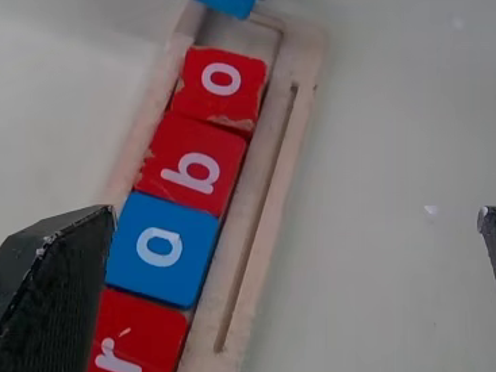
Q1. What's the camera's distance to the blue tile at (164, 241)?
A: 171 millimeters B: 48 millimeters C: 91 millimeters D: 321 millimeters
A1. A: 171 millimeters

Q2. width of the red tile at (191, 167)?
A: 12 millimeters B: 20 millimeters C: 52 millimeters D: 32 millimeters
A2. D: 32 millimeters

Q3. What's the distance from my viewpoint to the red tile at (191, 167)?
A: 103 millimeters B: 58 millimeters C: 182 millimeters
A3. C: 182 millimeters

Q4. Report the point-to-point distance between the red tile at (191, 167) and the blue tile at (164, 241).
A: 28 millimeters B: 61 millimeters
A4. A: 28 millimeters

